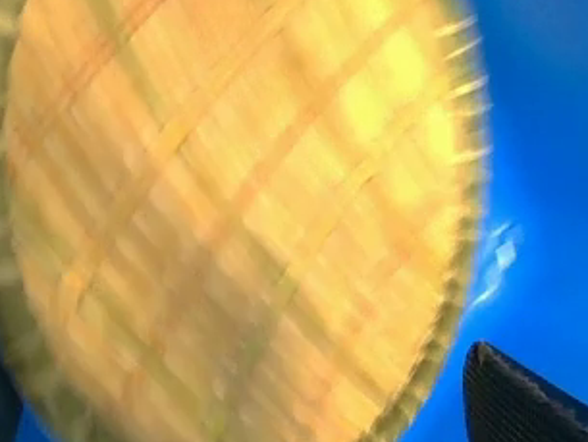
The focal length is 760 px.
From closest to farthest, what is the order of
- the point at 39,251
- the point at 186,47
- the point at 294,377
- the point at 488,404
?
the point at 488,404
the point at 39,251
the point at 186,47
the point at 294,377

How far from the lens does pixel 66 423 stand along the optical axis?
0.15 meters

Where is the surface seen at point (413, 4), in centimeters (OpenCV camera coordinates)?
(3.4, -6.2, 22.3)

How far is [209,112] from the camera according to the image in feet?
0.60

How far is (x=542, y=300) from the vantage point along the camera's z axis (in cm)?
28.5

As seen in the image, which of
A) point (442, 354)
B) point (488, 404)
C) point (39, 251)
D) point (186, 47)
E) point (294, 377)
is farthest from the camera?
point (442, 354)

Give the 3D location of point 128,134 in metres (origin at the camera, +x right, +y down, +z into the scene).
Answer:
(-0.037, -0.019, 0.168)

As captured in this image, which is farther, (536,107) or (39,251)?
(536,107)

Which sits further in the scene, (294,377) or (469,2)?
(469,2)

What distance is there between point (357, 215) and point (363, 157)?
1.6cm

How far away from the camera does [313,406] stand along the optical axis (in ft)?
0.69

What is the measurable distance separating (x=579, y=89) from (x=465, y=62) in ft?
0.13

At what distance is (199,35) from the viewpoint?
178 mm

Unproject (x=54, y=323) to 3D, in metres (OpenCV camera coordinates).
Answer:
(-0.050, 0.022, 0.157)

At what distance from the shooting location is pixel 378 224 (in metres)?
0.22

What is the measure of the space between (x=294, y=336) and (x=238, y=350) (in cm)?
1.9

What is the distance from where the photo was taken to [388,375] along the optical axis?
0.757 feet

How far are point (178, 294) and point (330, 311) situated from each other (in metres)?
0.05

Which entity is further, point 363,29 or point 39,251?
point 363,29

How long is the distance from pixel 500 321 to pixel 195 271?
0.15 metres

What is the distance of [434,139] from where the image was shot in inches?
9.26

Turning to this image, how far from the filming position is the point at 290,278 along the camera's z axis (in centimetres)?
20.5

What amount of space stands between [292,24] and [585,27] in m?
0.10
